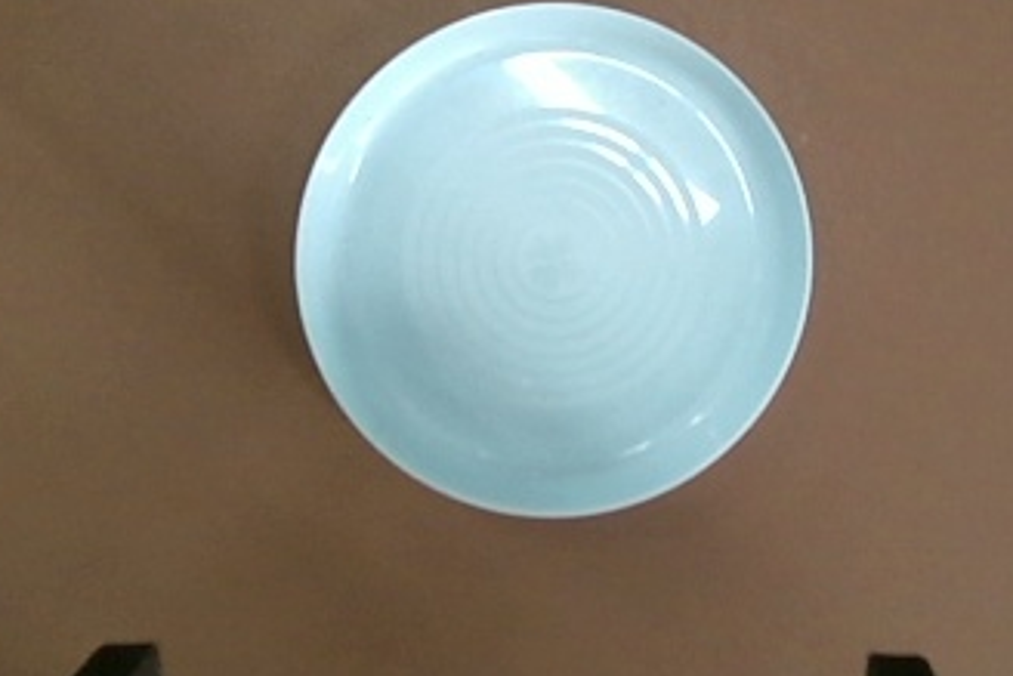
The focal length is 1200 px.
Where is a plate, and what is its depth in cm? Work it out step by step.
Location: (557, 251)
Opposite edges: (554, 4), (554, 517)
Size in pixels = 517 - 4 = 513 px
Real size ≈ 18.7 cm
Distance from the camera = focal length * real size / size in pixels = 1200 * 18.7 / 513 = 43.7 cm
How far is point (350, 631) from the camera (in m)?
0.45
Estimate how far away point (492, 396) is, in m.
0.45
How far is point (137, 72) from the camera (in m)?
0.43
